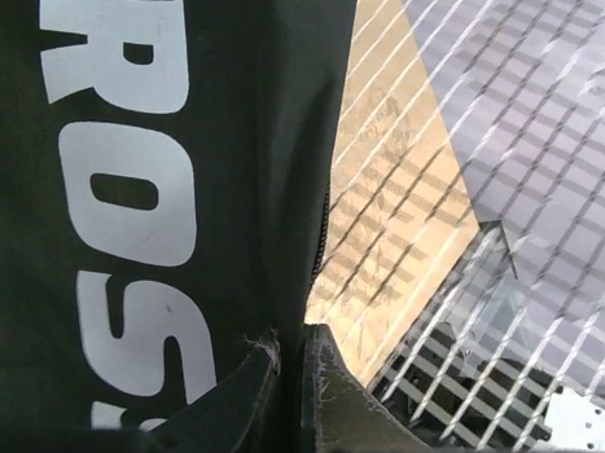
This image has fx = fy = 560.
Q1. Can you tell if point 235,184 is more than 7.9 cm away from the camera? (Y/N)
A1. Y

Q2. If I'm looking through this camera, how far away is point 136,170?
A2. 15.8 cm

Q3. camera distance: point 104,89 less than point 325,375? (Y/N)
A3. N

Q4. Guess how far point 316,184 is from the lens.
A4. 14.4 cm

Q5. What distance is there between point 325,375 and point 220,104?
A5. 8.1 cm

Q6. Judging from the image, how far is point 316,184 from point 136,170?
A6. 5.2 cm

